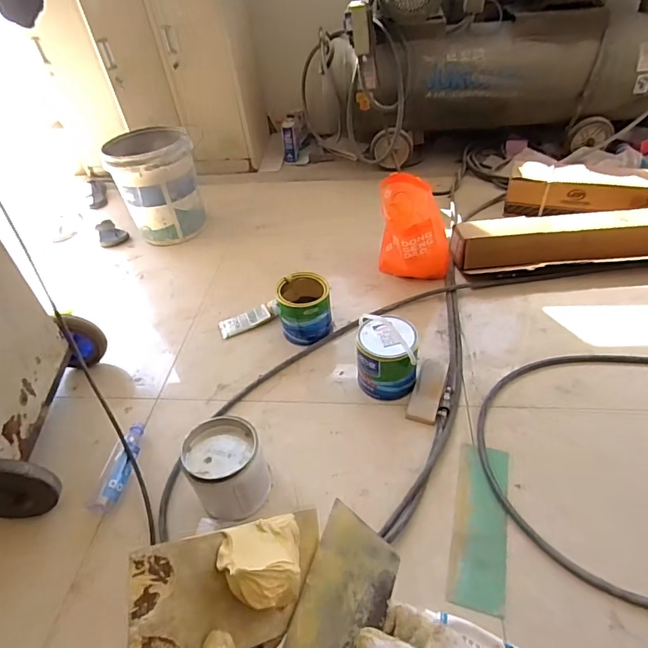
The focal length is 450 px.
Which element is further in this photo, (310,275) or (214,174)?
(214,174)

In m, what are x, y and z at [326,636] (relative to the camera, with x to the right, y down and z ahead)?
(0.002, 0.250, 0.362)

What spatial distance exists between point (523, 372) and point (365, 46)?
141.3 centimetres

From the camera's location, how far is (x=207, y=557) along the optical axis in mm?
336

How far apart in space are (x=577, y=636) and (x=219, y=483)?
666 mm

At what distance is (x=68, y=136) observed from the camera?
231.9 centimetres

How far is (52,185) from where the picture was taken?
215.7 cm

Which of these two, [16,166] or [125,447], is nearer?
[125,447]

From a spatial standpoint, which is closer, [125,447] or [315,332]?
[125,447]

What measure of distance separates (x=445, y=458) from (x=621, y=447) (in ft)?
1.42

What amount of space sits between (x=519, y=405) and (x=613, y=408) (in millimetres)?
225

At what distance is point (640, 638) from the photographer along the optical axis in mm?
755

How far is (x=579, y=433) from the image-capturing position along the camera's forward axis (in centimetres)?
109.2

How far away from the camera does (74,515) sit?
3.173 ft

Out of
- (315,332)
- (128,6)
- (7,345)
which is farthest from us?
(128,6)

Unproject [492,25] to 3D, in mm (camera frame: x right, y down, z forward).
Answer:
(673, -1190, 1748)

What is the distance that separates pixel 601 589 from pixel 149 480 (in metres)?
0.91

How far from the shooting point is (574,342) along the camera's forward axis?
1.23 m

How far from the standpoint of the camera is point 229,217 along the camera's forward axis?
1868 mm

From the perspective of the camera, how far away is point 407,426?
106.2 cm

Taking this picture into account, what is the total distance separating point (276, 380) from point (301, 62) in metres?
1.83

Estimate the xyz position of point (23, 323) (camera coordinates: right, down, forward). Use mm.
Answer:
(-688, -3, 1036)

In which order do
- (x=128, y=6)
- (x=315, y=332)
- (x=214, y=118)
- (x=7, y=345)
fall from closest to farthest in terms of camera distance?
(x=7, y=345), (x=315, y=332), (x=128, y=6), (x=214, y=118)
